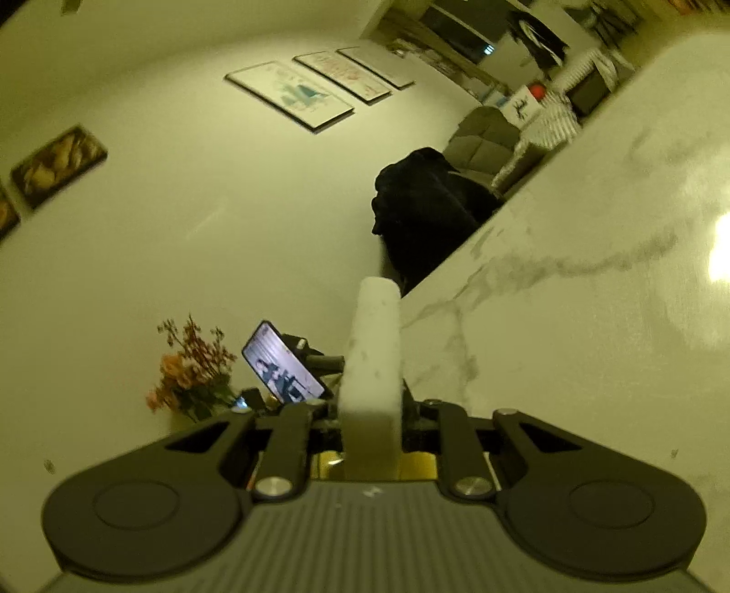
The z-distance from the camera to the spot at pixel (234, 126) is 1.35 m.
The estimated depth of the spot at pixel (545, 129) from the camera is 1.92 m.
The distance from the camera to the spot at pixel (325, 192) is 1.44 m.
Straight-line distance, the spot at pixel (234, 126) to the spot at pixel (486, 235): 1.41 m.
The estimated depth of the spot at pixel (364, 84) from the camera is 2.18 m.
